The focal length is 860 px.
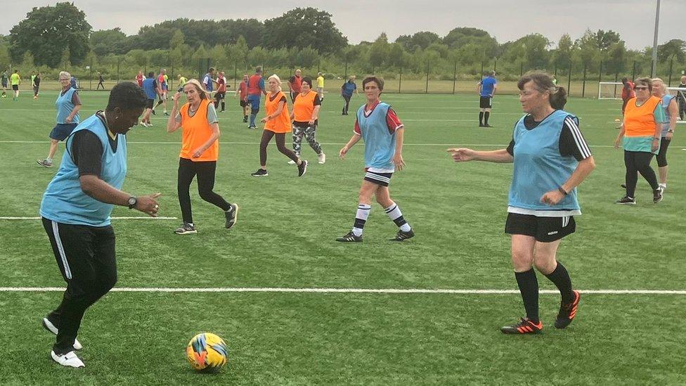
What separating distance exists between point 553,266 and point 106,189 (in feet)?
11.1

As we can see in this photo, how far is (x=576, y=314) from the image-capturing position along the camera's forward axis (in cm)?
722

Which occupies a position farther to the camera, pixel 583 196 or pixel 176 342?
pixel 583 196

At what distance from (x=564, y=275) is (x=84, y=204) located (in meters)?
3.63

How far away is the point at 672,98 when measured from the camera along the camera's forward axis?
14.3m

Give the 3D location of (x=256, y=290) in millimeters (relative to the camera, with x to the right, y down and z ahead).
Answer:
(-787, 886, 7762)

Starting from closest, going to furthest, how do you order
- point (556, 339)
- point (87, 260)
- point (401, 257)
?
point (87, 260) → point (556, 339) → point (401, 257)

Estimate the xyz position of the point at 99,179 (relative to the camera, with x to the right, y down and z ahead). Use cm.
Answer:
(-148, -8, 521)

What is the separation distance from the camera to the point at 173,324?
263 inches

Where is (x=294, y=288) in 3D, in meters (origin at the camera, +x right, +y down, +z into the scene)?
(-0.45, 0.88, 7.88)

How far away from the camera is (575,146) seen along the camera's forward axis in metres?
6.26

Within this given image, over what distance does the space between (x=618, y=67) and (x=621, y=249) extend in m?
65.3

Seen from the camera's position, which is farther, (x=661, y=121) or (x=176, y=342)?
(x=661, y=121)

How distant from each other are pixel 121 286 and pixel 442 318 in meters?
2.92

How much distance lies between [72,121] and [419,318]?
11.0 meters

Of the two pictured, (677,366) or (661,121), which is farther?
(661,121)

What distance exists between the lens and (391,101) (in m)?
52.5

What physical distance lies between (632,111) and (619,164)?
6.54m

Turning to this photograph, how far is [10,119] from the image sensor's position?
3078cm

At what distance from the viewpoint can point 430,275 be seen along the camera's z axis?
8.49m

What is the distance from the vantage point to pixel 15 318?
672 centimetres

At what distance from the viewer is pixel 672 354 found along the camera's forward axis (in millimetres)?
6180

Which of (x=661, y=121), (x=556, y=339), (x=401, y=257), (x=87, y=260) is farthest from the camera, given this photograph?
(x=661, y=121)
